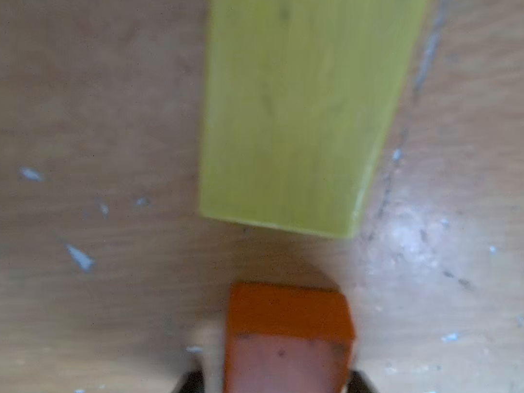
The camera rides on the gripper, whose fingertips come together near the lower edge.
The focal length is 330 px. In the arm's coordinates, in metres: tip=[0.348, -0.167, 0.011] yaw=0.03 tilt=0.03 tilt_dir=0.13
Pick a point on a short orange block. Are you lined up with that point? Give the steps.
Short orange block: at (287, 364)
Where the gripper would land: (267, 388)
Gap right in the picture ≈ 0.005 m
Gap up in the picture ≈ 0.025 m
Picture right, in the arm's axes = (cos(yaw), sin(yaw)) = (cos(0.03), sin(0.03)) = (1.000, 0.030)
Picture up, in the arm's axes = (-sin(yaw), cos(yaw)) = (-0.030, 1.000)
Move = gap right × picture right + gap up × picture up = 0.005 × (1.000, 0.030) + 0.025 × (-0.030, 1.000) = (0.004, 0.025) m
Goal = tip + move = (0.348, -0.167) + (0.004, 0.025) = (0.352, -0.142) m
Length of the move = √(0.004² + 0.025²) = 0.025 m
Lined up (within 0.02 m)? 0.025 ≥ 0.02, so no
